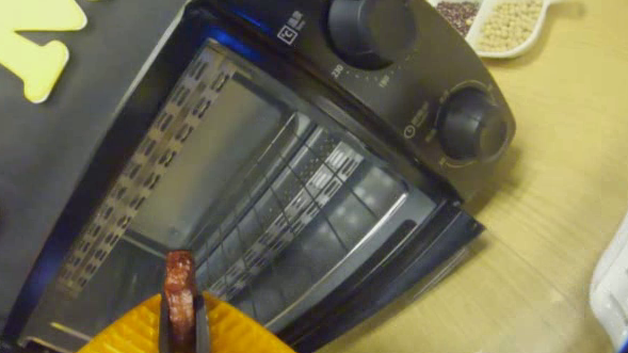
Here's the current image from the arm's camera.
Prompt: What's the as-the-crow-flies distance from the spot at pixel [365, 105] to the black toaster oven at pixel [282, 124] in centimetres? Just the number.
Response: 21.7

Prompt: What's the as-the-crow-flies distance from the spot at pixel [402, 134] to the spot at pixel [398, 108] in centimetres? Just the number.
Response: 1.5

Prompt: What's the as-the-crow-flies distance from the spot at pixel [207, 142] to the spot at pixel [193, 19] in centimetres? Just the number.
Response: 23.6

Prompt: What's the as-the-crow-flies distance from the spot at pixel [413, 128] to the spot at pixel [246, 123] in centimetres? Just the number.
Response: 22.1

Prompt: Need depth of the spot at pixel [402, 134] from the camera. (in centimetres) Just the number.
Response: 15.4

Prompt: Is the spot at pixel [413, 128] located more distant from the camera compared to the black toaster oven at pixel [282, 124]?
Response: No.

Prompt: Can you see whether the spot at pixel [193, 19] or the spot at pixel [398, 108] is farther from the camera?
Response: spot at pixel [398, 108]

